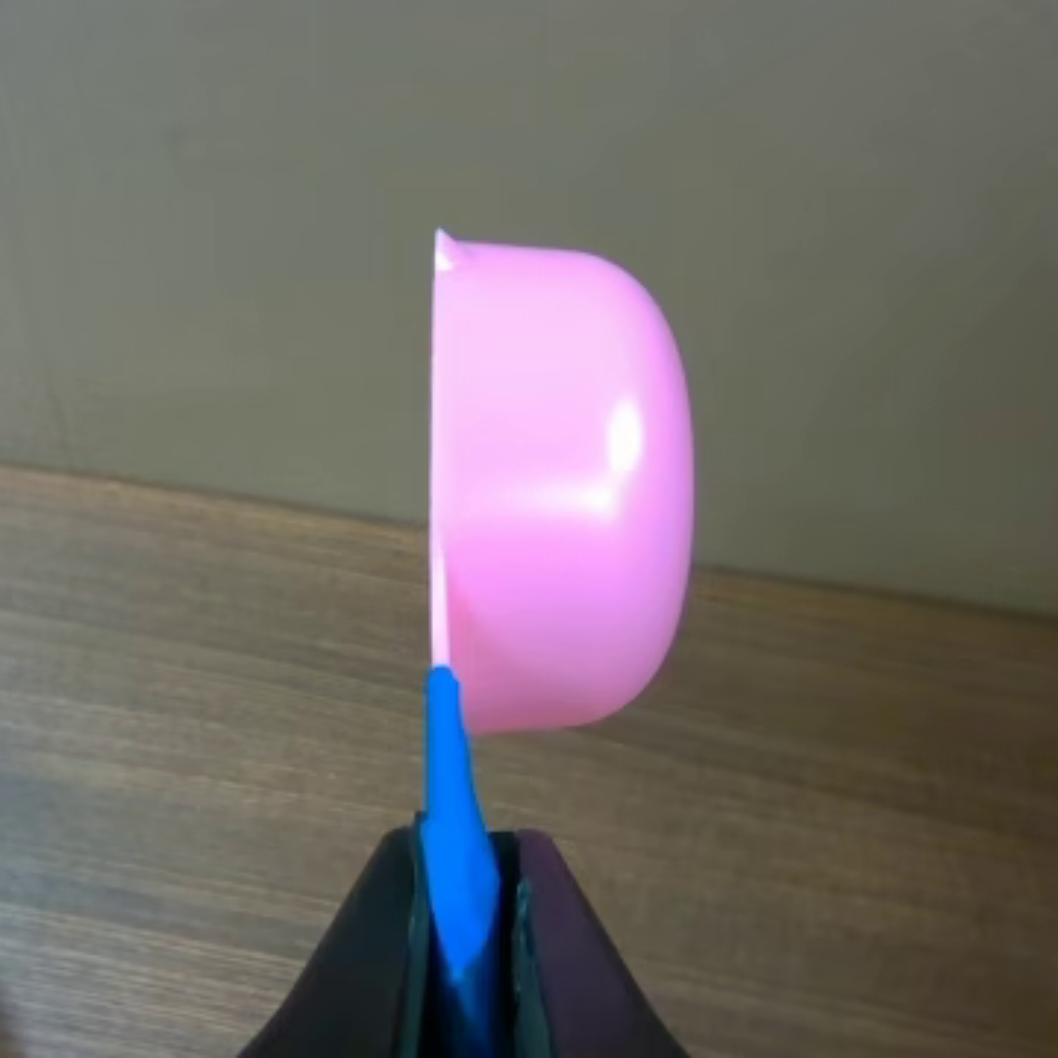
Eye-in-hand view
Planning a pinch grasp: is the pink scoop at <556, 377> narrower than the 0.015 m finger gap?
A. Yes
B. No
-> B
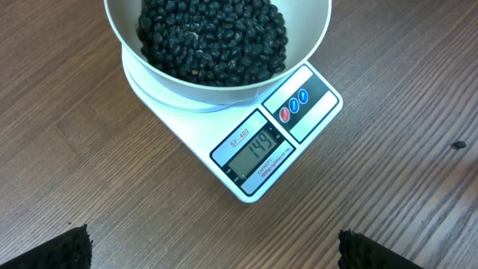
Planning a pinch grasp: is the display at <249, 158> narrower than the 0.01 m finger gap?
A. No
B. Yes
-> A
